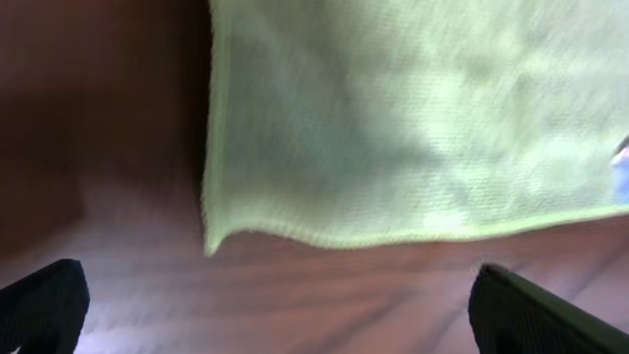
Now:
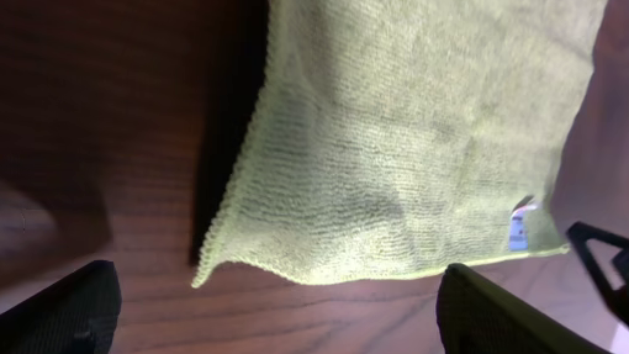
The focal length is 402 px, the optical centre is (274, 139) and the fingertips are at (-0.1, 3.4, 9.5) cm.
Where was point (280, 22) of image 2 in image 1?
out of view
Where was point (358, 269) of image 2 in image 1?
[394, 228]
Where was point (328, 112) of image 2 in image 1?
[314, 67]
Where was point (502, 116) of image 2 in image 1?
[560, 45]
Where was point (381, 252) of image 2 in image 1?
[423, 209]
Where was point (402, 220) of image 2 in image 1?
[446, 173]
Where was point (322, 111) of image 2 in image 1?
[304, 66]
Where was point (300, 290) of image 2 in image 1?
[339, 260]
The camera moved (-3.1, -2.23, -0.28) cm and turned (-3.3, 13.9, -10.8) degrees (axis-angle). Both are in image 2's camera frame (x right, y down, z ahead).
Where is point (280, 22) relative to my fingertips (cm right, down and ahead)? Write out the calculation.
In image 1: out of view, so can't triangulate
Depth by eye ≈ 10.0 cm
Right of the camera = (x - centre x) × depth / focal length = (280 - 274) × 10.0 / 402 = 0.1 cm
Down from the camera = (y - centre y) × depth / focal length = (22 - 139) × 10.0 / 402 = -2.9 cm
Offset = (right, down, depth) - fingertips = (0.1, -2.9, 10.0) - (-0.1, 3.4, 9.5) = (0.2, -6.3, 0.5) cm
Between the fingers? no
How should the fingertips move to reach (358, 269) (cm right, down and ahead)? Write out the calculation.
In image 1: (394, 228)
Lens distortion: small
With the camera's turn undone = (394, 228) rotated by (3.3, -13.9, 10.8) degrees = (277, 212)
Parallax in x = 277 - 358 = -81 px
Pixels from centre = 277 - 274 = 3 px
Depth = (focal length × move right - pixels from centre × move ahead) / parallax = (402 × (-3.1) - 3 × (-0.28)) / (-81) = (-1246.2 - (-0.84)) / (-81) = -1245.36 / (-81) = 15.4 cm
Right of the camera = (x - centre x) × depth / focal length = (358 - 274) × 15.4 / 402 = 3.2 cm
Down from the camera = (y - centre y) × depth / focal length = (269 - 139) × 15.4 / 402 = 5.0 cm
Offset = (right, down, depth) - fingertips = (3.2, 5.0, 15.4) - (-0.1, 3.4, 9.5) = (3.3, 1.6, 5.9) cm
Between the fingers? no
